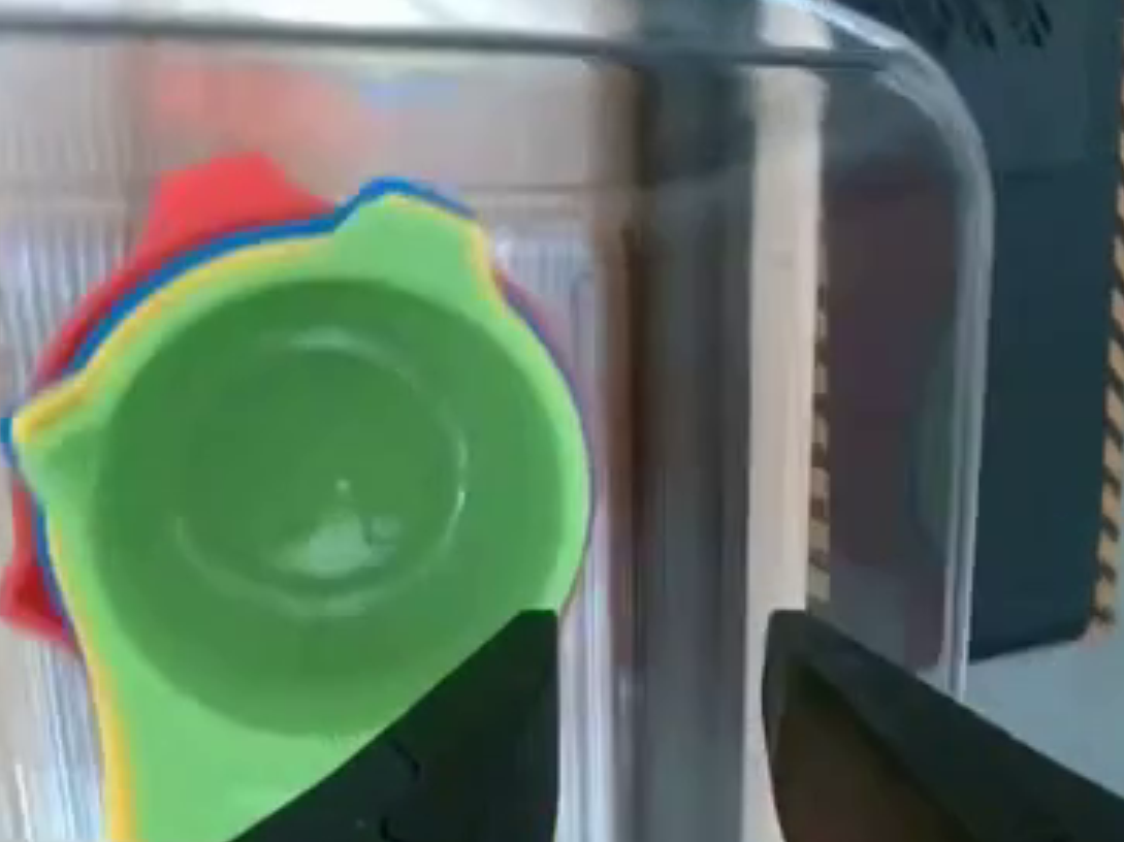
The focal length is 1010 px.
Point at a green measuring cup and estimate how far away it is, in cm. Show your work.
Position in the image: (304, 468)
Endpoints: (75, 628), (554, 361)
Size in the image = sqrt((554 - 75)**2 + (628 - 361)**2) = 548 px
Real size ~ 7.3 cm
Distance from the camera = focal length * real size / size in the image = 1010 * 7.3 / 548 = 13.5 cm
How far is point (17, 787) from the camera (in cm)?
19.7
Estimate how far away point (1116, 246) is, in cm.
122.2
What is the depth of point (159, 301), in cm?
13.0
